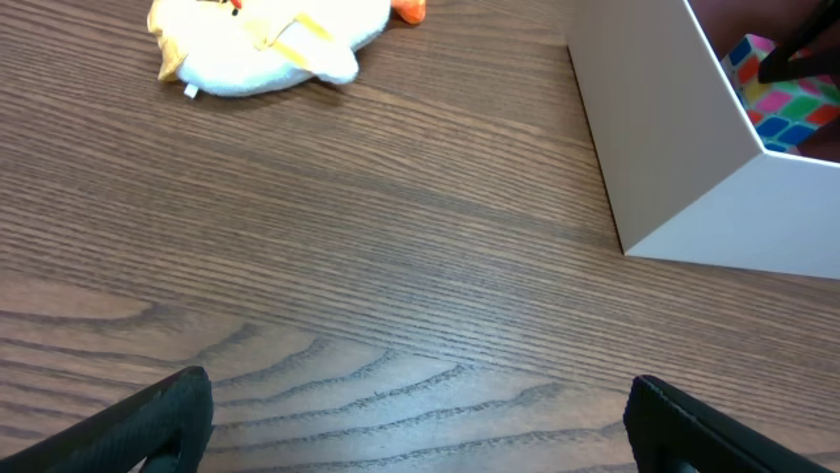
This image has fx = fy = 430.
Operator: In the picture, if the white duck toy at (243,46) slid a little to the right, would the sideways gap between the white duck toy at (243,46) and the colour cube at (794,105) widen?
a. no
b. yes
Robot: a
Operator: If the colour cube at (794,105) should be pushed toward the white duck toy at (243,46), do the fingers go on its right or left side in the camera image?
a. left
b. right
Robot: b
